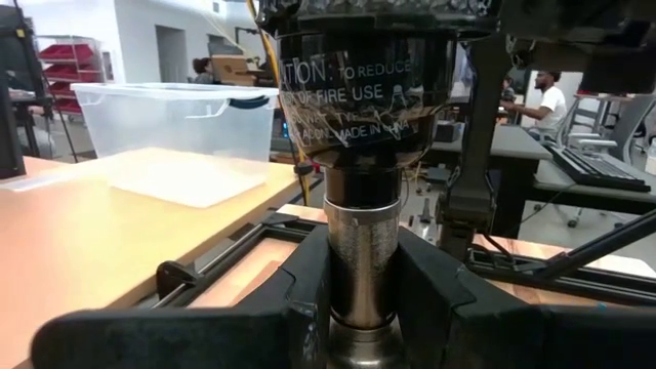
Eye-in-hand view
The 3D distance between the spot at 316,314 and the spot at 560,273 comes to 27.2 inches.
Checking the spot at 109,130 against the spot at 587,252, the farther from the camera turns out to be the spot at 109,130.
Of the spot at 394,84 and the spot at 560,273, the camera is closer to the spot at 394,84.
